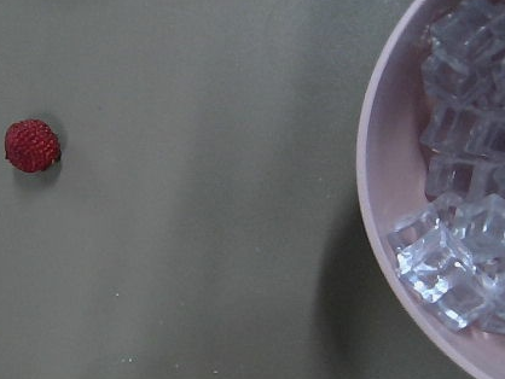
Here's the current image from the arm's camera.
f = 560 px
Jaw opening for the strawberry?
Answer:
The strawberry: about 3.2 cm.
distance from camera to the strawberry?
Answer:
Somewhere near 32.3 cm.
